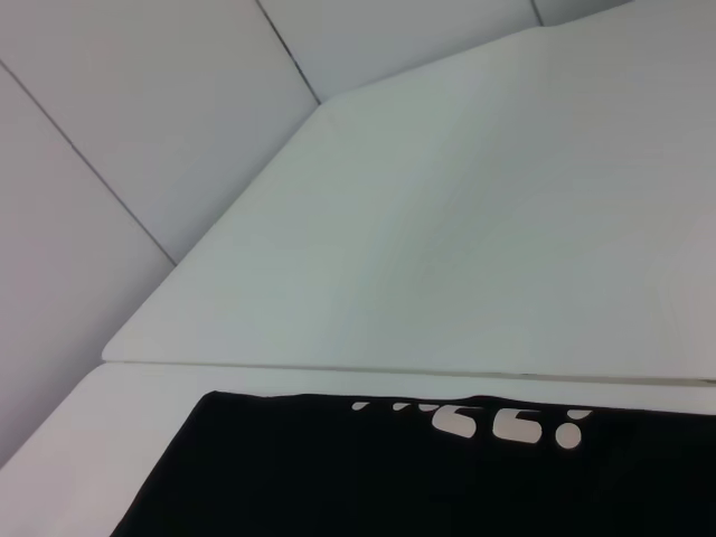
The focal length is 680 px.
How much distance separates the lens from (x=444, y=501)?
1.313 ft

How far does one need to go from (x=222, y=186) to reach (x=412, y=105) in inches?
12.78

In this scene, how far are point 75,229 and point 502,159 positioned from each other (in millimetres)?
553

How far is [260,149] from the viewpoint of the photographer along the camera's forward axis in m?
1.107

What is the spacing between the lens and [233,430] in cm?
56.5

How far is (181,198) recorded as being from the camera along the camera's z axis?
39.51 inches

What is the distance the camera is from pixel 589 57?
0.759 meters

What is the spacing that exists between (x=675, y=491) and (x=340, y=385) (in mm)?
275

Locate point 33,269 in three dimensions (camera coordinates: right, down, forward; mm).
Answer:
(-408, -2, 843)

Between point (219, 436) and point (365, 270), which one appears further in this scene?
point (365, 270)

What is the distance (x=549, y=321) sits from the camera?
0.474 metres

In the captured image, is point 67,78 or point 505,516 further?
point 67,78

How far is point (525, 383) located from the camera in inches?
17.48

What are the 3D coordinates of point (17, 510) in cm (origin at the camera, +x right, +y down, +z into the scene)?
(-33.9, 23.4, 66.7)

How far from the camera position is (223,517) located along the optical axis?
19.15 inches

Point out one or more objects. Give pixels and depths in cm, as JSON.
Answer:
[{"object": "shirt", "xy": [425, 482], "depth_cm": 41.7}]

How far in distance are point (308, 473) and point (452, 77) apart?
2.081 feet
